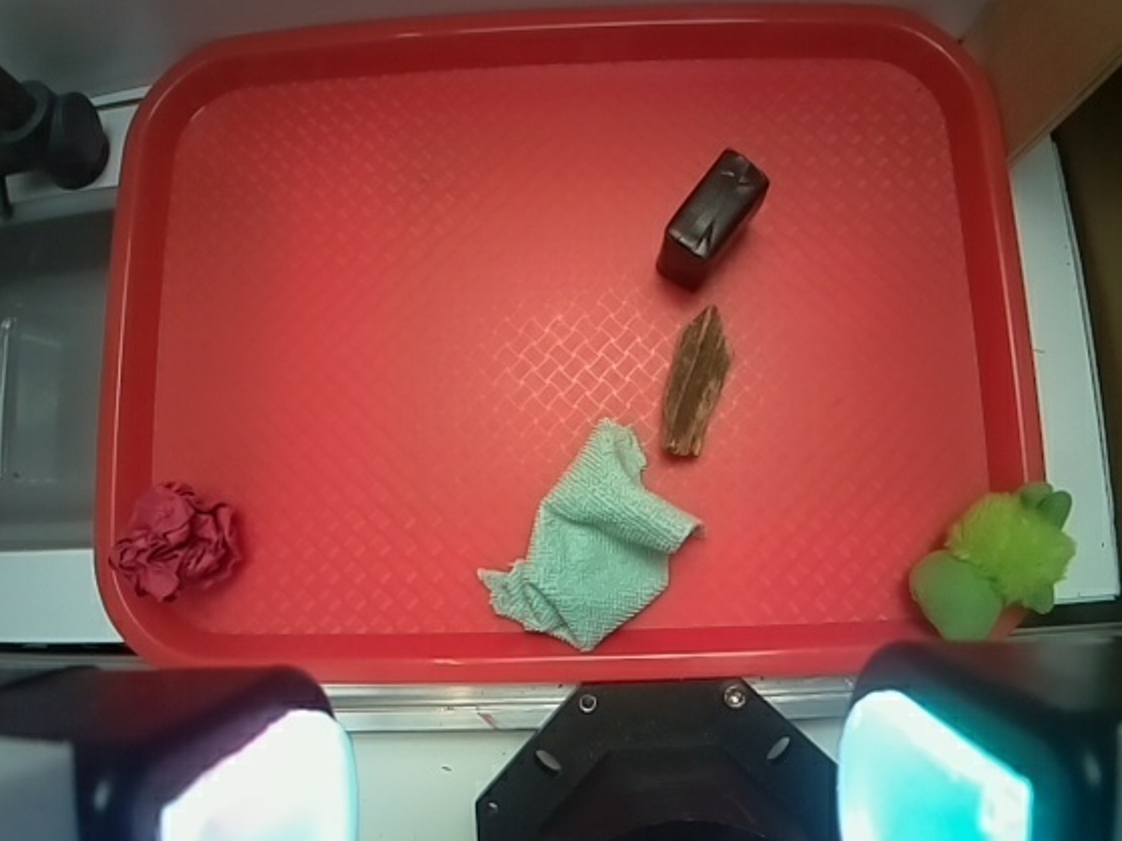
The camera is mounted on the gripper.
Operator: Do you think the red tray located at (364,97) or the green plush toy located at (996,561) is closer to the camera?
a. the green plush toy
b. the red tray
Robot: a.
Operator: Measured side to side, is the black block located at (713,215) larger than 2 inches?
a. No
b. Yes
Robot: a.
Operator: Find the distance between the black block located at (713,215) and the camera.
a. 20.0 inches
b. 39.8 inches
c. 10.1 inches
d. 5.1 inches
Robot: c.
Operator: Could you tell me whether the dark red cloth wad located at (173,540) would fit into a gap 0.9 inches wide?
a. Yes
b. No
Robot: b.
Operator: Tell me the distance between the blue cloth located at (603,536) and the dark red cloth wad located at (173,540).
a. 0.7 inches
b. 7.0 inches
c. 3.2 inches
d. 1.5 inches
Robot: b.
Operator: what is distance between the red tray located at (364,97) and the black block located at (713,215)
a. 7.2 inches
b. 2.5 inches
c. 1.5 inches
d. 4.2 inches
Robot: a.
